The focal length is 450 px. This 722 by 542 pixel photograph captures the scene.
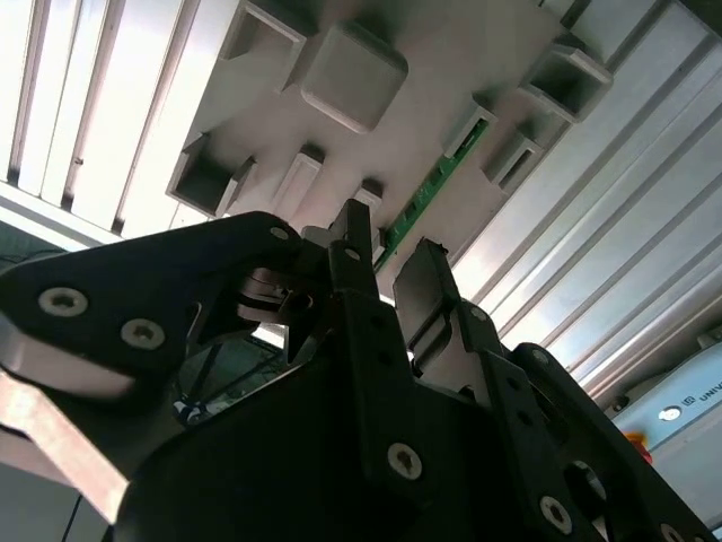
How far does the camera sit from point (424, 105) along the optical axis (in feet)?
0.934

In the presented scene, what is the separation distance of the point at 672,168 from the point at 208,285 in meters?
0.334

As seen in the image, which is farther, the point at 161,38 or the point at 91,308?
the point at 161,38

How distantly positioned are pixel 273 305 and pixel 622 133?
11.19 inches

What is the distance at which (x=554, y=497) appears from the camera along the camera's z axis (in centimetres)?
7.3

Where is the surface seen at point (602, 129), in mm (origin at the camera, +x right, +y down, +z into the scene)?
(161, -91, 293)

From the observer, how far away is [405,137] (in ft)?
0.969

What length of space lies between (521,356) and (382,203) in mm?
211

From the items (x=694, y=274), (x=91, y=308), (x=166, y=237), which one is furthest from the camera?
(x=694, y=274)

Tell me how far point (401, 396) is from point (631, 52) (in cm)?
29.1

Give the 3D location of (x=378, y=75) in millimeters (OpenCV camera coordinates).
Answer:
(6, -64, 149)

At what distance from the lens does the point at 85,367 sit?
0.063 meters

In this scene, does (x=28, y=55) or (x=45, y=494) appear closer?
(x=28, y=55)

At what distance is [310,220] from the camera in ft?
1.079

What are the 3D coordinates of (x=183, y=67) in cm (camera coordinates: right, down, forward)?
(-11.3, -12.8, 28.5)

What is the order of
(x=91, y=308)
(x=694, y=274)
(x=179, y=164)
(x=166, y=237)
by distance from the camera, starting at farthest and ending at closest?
(x=694, y=274)
(x=179, y=164)
(x=166, y=237)
(x=91, y=308)

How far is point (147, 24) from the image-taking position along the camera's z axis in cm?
27.3

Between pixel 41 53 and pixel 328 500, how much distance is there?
0.344m

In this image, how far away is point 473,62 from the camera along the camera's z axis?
0.271m

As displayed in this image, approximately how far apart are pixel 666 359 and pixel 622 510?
1.224 feet

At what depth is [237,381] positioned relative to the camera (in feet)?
4.206

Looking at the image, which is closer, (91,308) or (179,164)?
(91,308)

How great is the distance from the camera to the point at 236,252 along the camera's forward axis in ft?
0.325
